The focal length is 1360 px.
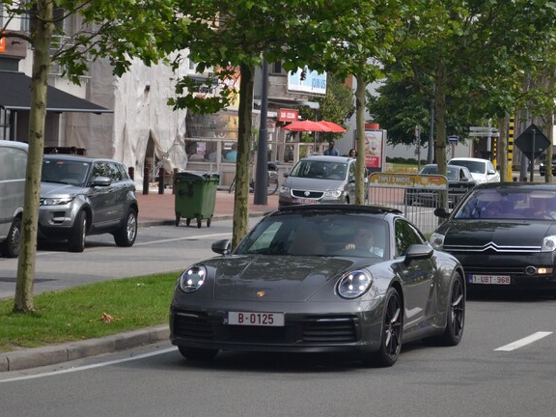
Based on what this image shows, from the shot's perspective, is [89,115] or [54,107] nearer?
[54,107]

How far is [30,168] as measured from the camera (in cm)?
1322

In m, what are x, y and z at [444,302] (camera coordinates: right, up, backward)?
(1.55, -0.88, -12.72)

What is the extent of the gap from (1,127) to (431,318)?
27616 mm

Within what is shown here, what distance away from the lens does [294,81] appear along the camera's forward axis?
64.2 metres

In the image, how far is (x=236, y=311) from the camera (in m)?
10.6

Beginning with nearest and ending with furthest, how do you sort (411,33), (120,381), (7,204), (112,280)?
(120,381) < (112,280) < (7,204) < (411,33)

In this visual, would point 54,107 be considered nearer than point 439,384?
No

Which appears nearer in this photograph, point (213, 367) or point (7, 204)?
point (213, 367)

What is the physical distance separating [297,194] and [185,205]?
6.39 metres

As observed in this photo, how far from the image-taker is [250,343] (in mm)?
10587

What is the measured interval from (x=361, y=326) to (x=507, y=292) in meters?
9.03

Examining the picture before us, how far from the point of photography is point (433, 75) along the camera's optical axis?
28388 mm

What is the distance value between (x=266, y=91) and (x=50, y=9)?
28849mm

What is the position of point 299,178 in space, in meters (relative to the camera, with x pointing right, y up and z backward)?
(0.62, 0.87, -39.00)

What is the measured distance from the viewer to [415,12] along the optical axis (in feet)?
78.4

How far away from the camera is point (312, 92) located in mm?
65617

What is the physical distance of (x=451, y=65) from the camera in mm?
28074

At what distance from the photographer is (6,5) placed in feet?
45.9

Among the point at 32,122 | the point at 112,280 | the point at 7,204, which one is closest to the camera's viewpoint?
the point at 32,122

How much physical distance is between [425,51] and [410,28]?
128cm

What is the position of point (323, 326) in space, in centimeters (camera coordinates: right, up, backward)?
(36, -92, -1058)

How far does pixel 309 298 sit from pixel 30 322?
318cm
